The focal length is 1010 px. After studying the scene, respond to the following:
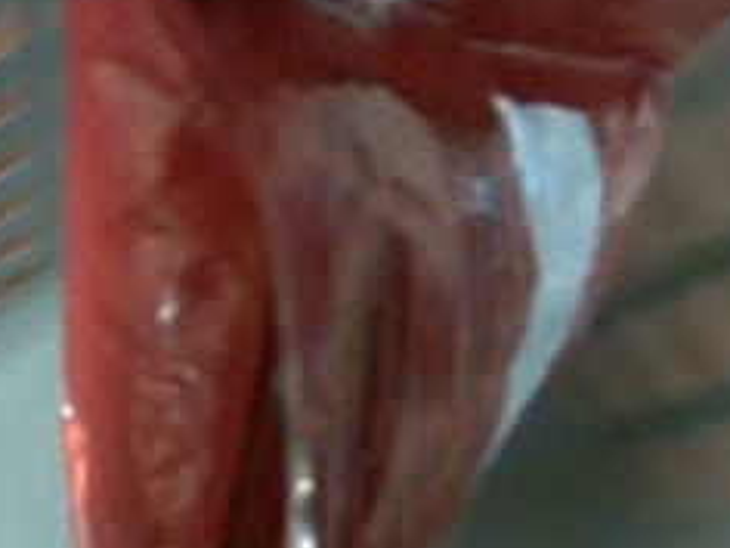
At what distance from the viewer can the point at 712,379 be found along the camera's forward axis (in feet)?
0.856

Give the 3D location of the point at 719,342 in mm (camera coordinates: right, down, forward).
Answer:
(81, 17, 254)

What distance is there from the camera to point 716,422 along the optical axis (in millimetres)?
267

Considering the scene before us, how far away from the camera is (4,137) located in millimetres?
204

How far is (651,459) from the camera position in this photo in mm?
289

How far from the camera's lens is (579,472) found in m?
0.312

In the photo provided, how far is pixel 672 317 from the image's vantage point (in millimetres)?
259

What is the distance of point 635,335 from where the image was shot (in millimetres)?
272

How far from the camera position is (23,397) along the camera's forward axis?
286 millimetres

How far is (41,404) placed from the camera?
28.7 centimetres
